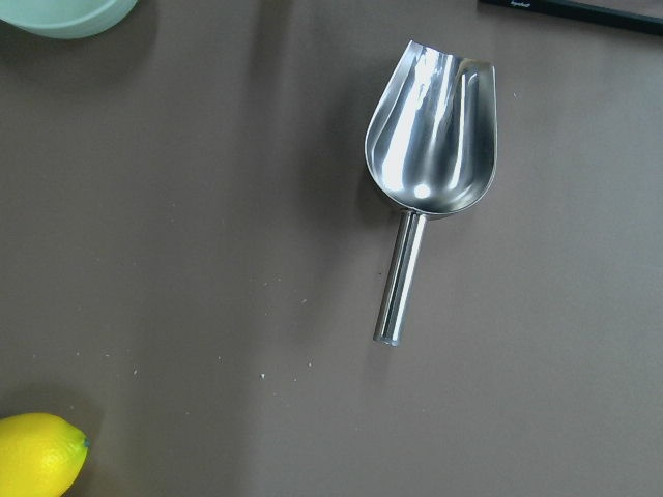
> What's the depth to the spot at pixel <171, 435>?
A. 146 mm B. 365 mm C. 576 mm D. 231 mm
B
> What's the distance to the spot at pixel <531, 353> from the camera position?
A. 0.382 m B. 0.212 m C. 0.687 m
A
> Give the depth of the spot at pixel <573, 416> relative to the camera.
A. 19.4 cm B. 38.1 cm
B
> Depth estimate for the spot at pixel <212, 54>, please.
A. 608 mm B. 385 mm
B
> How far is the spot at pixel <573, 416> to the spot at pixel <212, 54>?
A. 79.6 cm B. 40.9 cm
B
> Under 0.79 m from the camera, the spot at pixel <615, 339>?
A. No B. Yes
B
